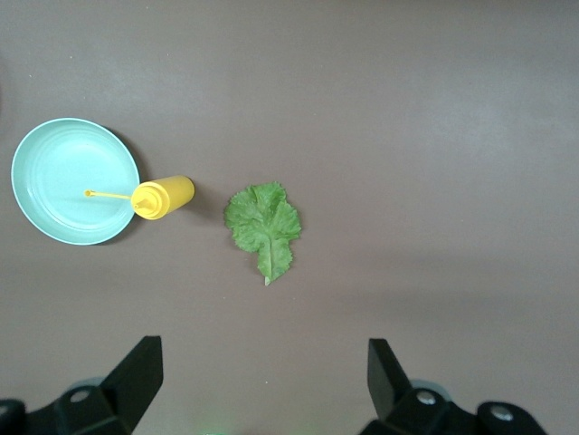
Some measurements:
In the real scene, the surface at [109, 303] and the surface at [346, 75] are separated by 0.55 m, point to point.
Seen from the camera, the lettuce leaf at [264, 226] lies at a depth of 0.57 m.
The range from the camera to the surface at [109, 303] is 0.61 m.
